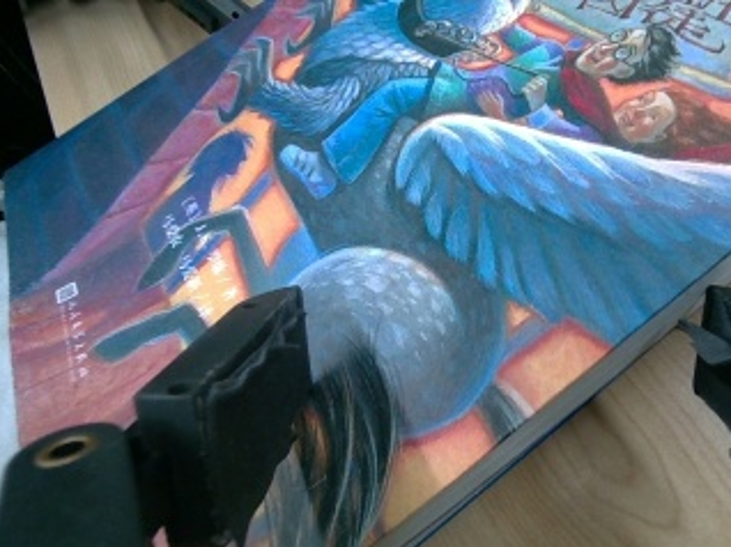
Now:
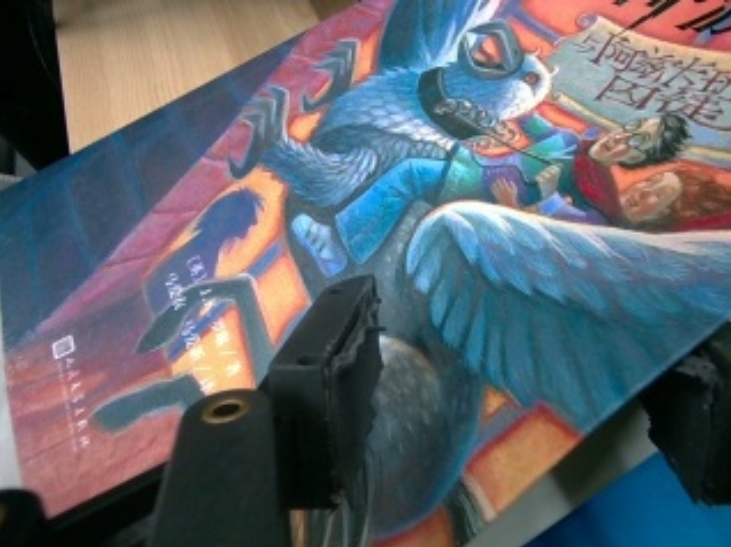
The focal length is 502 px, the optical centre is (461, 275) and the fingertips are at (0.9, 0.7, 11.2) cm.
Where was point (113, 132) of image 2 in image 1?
[110, 103]
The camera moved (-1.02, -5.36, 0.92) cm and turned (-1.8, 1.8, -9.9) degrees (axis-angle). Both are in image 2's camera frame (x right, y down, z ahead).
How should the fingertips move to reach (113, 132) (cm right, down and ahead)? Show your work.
In image 1: (110, 103)
Lens distortion: small
Without the rotation = (110, 103) rotated by (1.8, -1.8, 9.9) degrees = (119, 20)
Shift in y = 20 - 132 = -112 px
Pixels from centre = 20 - 275 = -255 px
Depth = (focal length * move down - pixels from centre * move ahead) / shift = (502 * (-5.36) - (-255) * 0.92) / (-112) = (-2690.72 - (-234.6)) / (-112) = -2456.12 / (-112) = 21.9 cm
Right of the camera ≈ -15.3 cm
Down from the camera ≈ -6.4 cm
Offset = (right, down, depth) - fingertips = (-15.3, -6.4, 21.9) - (0.9, 0.7, 11.2) = (-16.2, -7.1, 10.7) cm
Would the fingertips close on that exact spot? no
